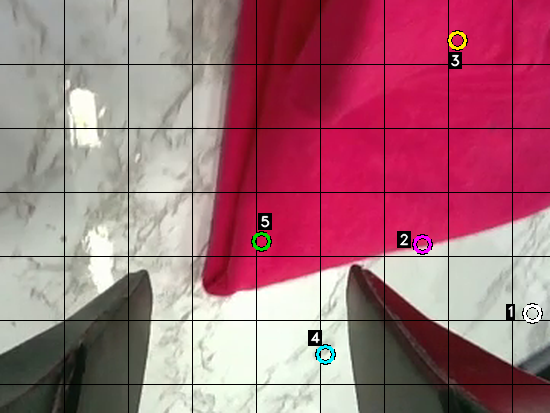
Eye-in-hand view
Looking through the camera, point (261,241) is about 7.4 inches away.
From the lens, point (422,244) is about 9.3 inches away.
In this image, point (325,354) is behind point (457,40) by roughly 4.9 inches.
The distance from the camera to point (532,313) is 17.9 inches.
